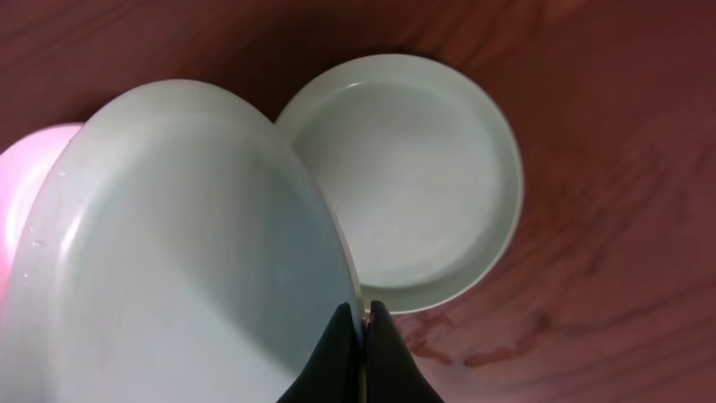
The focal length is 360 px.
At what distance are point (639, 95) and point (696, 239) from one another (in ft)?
0.364

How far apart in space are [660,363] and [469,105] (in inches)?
9.01

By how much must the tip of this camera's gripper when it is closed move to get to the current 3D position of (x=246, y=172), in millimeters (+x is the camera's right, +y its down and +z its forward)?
(-40, -45, 39)

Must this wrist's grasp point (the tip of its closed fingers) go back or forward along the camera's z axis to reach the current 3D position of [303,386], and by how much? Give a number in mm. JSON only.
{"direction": "back", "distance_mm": 38}

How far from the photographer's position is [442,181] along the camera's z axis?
0.893 feet

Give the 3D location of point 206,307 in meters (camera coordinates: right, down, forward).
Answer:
(-0.057, 0.041, 0.140)

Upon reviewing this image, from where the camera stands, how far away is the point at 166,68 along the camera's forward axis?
29.3 centimetres

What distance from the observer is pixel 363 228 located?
27.5 centimetres

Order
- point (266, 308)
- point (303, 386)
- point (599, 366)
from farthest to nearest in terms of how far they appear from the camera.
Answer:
point (599, 366)
point (266, 308)
point (303, 386)

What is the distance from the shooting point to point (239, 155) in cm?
13.4

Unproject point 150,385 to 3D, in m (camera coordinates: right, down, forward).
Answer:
(-0.079, 0.072, 0.140)

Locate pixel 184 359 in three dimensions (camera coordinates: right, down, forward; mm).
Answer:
(-66, 62, 139)

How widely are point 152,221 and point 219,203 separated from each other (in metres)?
0.032

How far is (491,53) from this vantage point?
27.5 cm

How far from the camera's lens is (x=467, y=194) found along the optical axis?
270 mm

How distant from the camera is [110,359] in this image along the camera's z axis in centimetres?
14.5

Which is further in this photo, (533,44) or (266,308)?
(533,44)

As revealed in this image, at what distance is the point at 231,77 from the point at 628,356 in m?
0.363

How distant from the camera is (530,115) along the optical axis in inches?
10.63

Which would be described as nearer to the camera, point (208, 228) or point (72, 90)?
point (208, 228)

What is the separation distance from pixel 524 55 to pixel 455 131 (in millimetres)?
78

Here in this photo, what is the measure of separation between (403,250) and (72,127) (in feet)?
0.827

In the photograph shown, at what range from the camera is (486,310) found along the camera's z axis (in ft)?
0.875

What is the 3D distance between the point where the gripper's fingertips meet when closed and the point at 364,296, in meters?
0.178

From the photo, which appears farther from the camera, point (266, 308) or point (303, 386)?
point (266, 308)

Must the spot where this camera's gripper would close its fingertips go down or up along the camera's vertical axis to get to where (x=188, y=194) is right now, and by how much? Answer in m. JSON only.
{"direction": "up", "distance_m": 0.037}

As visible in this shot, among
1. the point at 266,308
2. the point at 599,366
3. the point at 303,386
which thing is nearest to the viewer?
the point at 303,386
